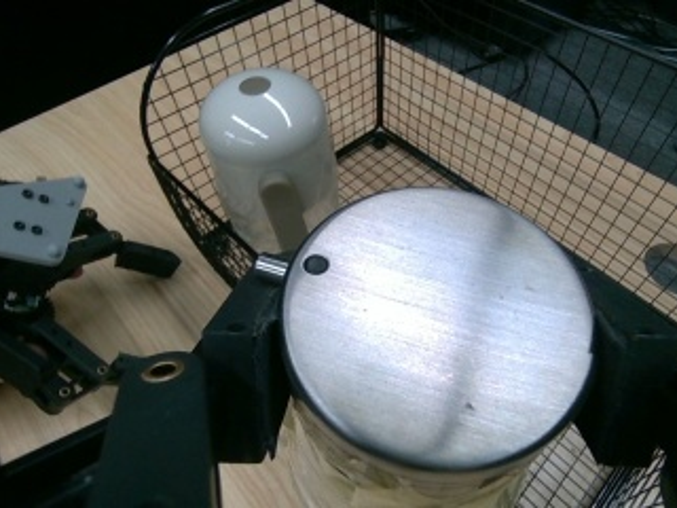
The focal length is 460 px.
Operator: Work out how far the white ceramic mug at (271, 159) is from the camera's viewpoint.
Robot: 20.1 centimeters
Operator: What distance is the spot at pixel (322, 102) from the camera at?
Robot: 21.4 centimeters
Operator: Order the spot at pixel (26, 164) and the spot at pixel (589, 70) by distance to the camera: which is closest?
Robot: the spot at pixel (26, 164)
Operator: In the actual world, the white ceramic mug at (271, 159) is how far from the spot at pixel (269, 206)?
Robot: 2.0 centimeters
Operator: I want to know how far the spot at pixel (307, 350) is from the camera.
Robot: 6.8 centimeters
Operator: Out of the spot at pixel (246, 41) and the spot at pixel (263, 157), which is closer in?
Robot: the spot at pixel (263, 157)
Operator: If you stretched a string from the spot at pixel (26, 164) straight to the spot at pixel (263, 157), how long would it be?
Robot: 36.3 centimeters
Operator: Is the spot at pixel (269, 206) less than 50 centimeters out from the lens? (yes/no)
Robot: yes
